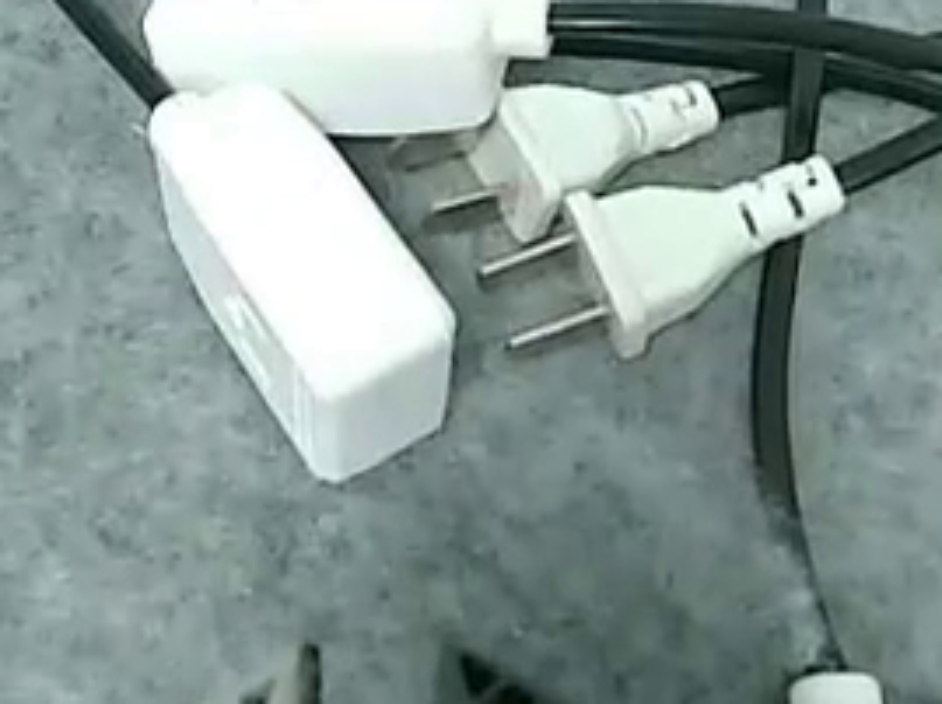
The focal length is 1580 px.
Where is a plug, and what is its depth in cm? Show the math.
Position in the image: (656, 250)
Opposite edges: (624, 192), (703, 303)
Span in pixels = sqrt((703 - 624)^2 + (303 - 192)^2) = 136 px
Actual span ≈ 2.0 cm
Depth = focal length * actual span / span in pixels = 1580 * 2.0 / 136 = 23.2 cm
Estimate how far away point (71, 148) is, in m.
0.235
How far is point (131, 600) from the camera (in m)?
0.207
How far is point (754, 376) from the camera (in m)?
0.228
